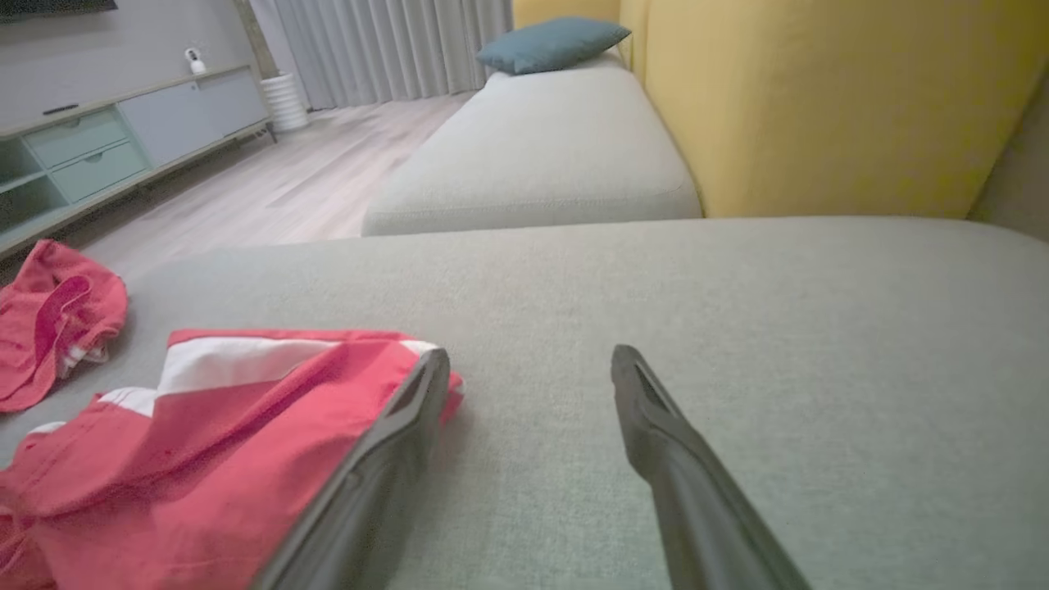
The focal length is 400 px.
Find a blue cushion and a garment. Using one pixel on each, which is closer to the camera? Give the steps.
Blue cushion: pixel (555, 43), depth ≈ 144.3 cm
Garment: pixel (158, 490), depth ≈ 20.5 cm
Depths: 20.5 < 144.3
Closer: garment
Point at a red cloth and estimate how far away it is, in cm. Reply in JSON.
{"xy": [70, 329], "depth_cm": 32.4}
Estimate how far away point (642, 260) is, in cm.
35.9
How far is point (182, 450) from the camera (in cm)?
21.3
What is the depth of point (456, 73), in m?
3.338
